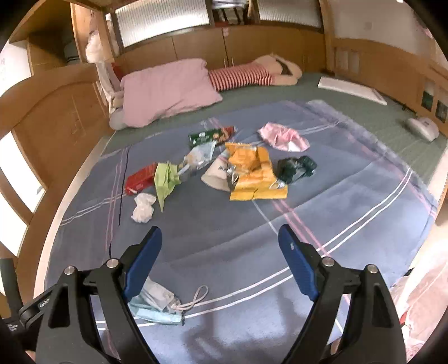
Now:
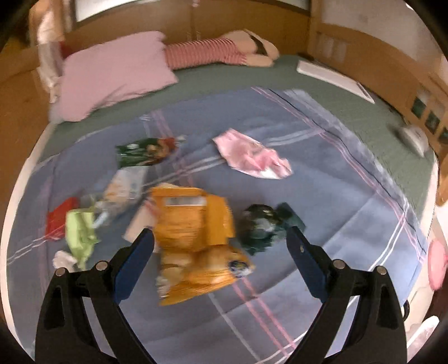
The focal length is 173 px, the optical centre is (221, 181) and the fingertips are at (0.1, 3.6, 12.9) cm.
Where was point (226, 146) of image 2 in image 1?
[265, 133]
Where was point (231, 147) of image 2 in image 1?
[269, 132]
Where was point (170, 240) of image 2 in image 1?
[238, 165]
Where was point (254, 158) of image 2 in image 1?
[283, 135]
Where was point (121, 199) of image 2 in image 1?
[195, 163]
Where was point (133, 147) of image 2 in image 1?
[201, 135]
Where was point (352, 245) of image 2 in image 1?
[358, 188]
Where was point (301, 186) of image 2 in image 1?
[316, 154]
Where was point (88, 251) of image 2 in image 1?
[171, 190]
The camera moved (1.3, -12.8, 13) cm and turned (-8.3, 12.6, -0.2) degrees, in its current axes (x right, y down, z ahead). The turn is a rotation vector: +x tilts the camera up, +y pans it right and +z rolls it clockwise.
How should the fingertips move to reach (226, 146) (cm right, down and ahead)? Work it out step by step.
Match in image 1: (265, 133)
Lens distortion: too large to triangulate
Depth by eye ≈ 28.4 cm
Right of the camera ≈ 0.8 cm
Down from the camera ≈ -5.9 cm
Offset = (right, down, depth) - fingertips = (0.8, -5.9, 28.4) - (0.1, 3.6, 12.9) = (0.7, -9.5, 15.5) cm
Between the fingers? no
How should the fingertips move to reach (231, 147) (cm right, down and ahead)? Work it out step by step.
Match in image 1: (269, 132)
Lens distortion: too large to triangulate
Depth by eye ≈ 27.8 cm
Right of the camera = (x - centre x) * depth / focal length = (231 - 221) * 27.8 / 173 = 1.6 cm
Down from the camera = (y - centre y) * depth / focal length = (147 - 181) * 27.8 / 173 = -5.5 cm
Offset = (right, down, depth) - fingertips = (1.6, -5.5, 27.8) - (0.1, 3.6, 12.9) = (1.5, -9.1, 14.9) cm
Between the fingers? no
